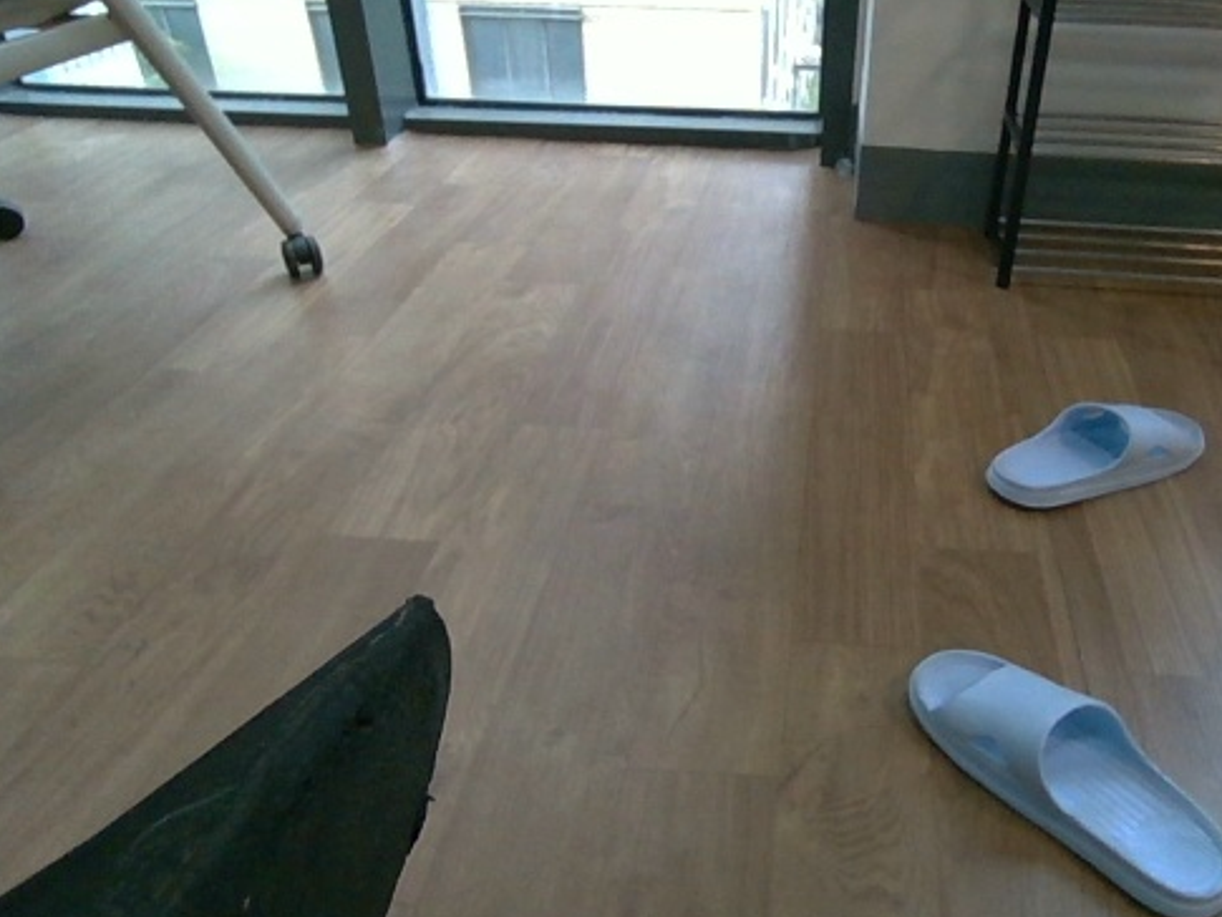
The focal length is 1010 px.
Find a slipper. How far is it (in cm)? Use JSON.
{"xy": [1051, 749], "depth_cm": 66.0}
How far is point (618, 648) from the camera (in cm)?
77.9
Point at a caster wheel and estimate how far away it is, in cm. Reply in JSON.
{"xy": [301, 255], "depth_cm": 130.2}
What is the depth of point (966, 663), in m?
0.73
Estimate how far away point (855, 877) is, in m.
0.63
